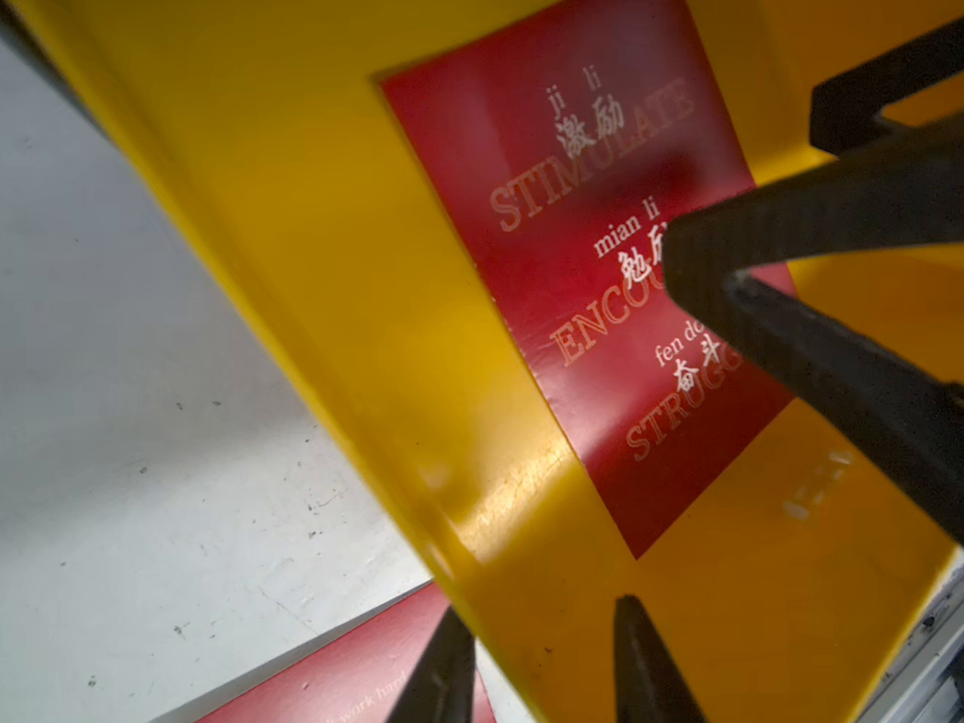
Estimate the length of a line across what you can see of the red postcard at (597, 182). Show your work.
Actual size ~ 14.0 cm
Opposite edges: (524, 20), (726, 465)
Size in pixels = sqrt((726 - 524)**2 + (465 - 20)**2) = 489 px
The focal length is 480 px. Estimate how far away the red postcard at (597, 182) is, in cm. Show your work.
Distance from the camera = focal length * actual size / size in pixels = 480 * 14.0 / 489 = 13.7 cm
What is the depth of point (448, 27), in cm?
11.5
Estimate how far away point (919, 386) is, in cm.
7.3
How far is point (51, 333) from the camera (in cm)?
14.6
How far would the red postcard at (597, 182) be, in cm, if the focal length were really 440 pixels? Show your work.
Distance from the camera = focal length * actual size / size in pixels = 440 * 14.0 / 489 = 12.6 cm
